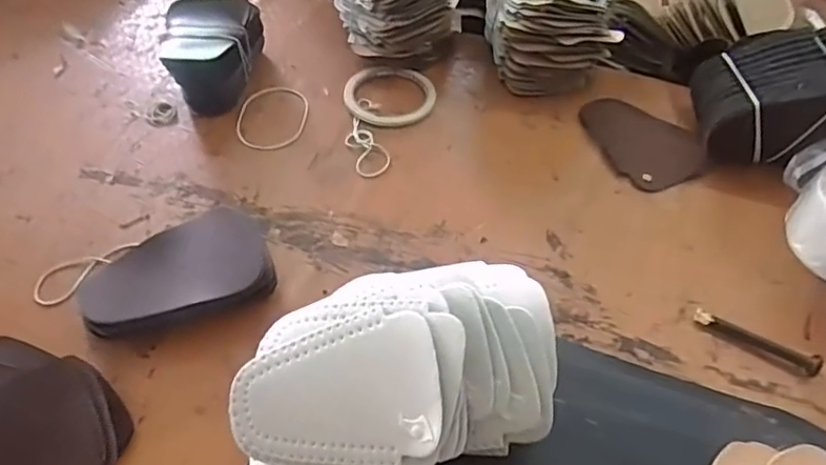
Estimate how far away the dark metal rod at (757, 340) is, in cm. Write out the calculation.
Edges: (692, 317), (821, 368)
Real span ~ 10.3 cm
Span in the image = sqrt((821 - 692)**2 + (368 - 317)**2) = 139 px
Focal length ~ 600 px
Distance = focal length * real span / span in the image = 600 * 10.3 / 139 = 44.5 cm
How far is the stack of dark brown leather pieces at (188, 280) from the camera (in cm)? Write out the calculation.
Edges: (78, 305), (267, 243)
Real span ~ 15.0 cm
Span in the image = sqrt((267 - 78)**2 + (305 - 243)**2) = 199 px
Distance = focal length * real span / span in the image = 600 * 15.0 / 199 = 45.2 cm
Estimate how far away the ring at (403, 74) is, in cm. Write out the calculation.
Edges: (343, 91), (435, 102)
Real span ~ 9.6 cm
Span in the image = sqrt((435 - 343)**2 + (102 - 91)**2) = 93 px
Distance = focal length * real span / span in the image = 600 * 9.6 / 93 = 61.9 cm
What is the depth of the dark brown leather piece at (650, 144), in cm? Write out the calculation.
Edges: (578, 114), (706, 170)
Real span ~ 13.8 cm
Span in the image = sqrt((706 - 578)**2 + (170 - 114)**2) = 140 px
Distance = focal length * real span / span in the image = 600 * 13.8 / 140 = 59.1 cm
